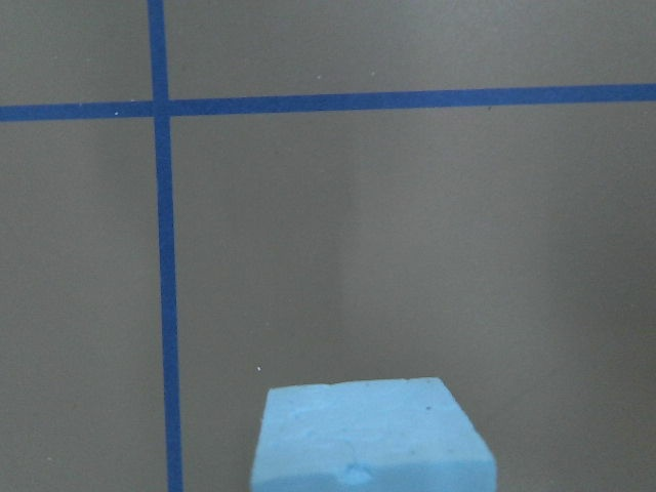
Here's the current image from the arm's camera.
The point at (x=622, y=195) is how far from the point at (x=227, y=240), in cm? 23.9 centimetres
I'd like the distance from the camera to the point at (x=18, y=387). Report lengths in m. 0.308 metres
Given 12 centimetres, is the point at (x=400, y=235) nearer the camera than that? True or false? false
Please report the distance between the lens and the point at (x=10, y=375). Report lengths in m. 0.308 metres
